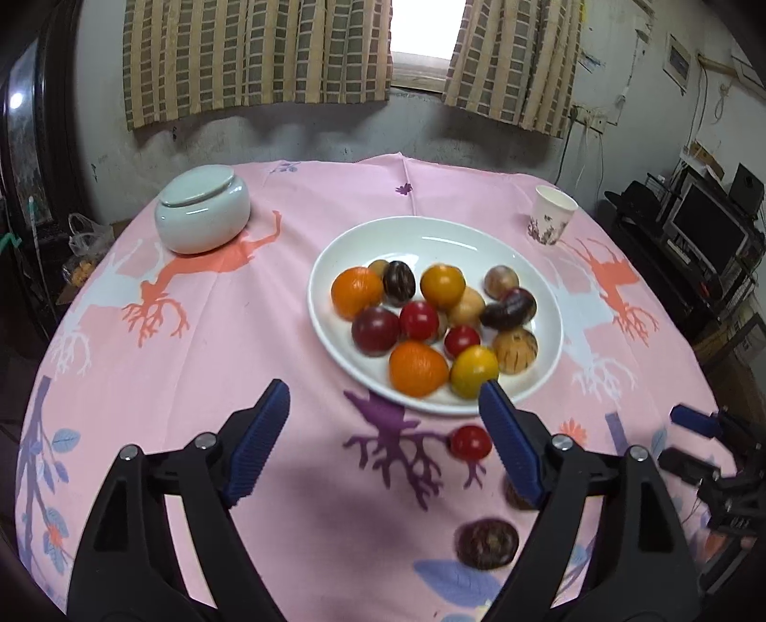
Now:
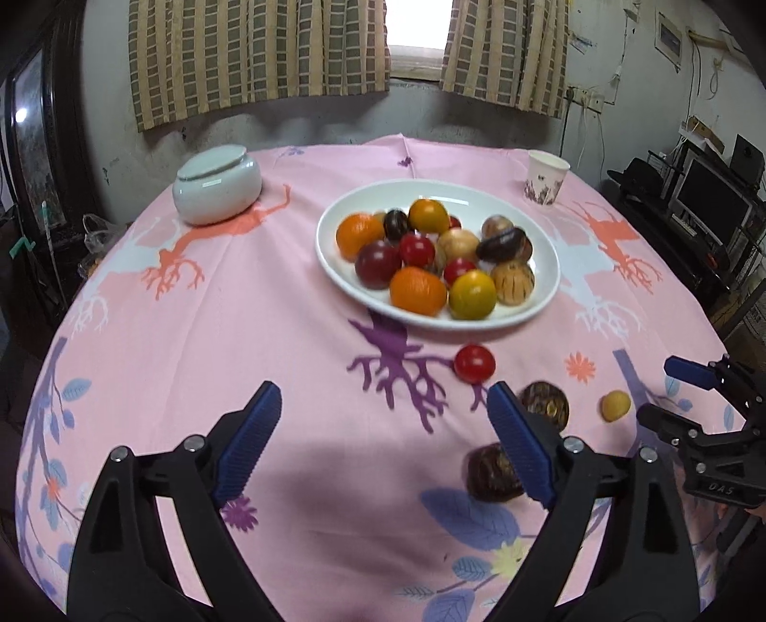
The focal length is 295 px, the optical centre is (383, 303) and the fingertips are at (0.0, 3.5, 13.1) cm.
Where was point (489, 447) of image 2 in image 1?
[479, 523]
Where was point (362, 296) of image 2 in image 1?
[359, 375]
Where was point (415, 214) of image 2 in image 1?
[425, 285]
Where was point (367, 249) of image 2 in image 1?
[365, 314]
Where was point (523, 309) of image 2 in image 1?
[524, 382]
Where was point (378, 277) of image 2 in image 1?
[377, 346]
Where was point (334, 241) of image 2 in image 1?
[329, 295]
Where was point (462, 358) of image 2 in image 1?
[460, 439]
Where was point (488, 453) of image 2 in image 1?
[478, 532]
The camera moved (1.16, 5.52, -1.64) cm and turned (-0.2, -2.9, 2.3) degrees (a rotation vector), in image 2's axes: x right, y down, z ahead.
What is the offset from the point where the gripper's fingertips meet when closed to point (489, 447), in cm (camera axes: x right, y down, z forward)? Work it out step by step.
Match in image 1: (479, 523)
Lens distortion: too large to triangulate
Depth ≈ 16.1 cm
Right of the camera ≈ 6.7 cm
Down from the camera ≈ 9.1 cm
Offset = (right, down, depth) − fingertips = (6.7, 9.1, 16.1) − (0.0, 3.5, 13.1) = (6.7, 5.6, 3.0) cm
Would the fingertips close on that exact spot? no
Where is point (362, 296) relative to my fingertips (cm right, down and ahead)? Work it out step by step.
Match in image 1: (359, 375)
Lens distortion: small
With the camera's turn undone = (359, 375) rotated by (0.2, 2.9, -2.3) degrees = (377, 374)
Parallax in y = 374 − 296 = 78 px
Pixels from centre = 374 − 303 = 71 px
Depth = (focal length × move down − pixels from centre × move ahead) ÷ parallax = (295 × 5.52 − 71 × (-1.64)) ÷ 78 = (1628.4 − (-116.44)) ÷ 78 = 1744.84 ÷ 78 = 22.4 cm
Right of the camera = (x − centre x) × depth ÷ focal length = (362 − 383) × 22.4 ÷ 295 = -1.6 cm
Down from the camera = (y − centre y) × depth ÷ focal length = (296 − 303) × 22.4 ÷ 295 = -0.5 cm
Offset = (right, down, depth) − fingertips = (-1.6, -0.5, 22.4) − (0.0, 3.5, 13.1) = (-1.6, -4.0, 9.3) cm
Would the fingertips close on that exact spot? no
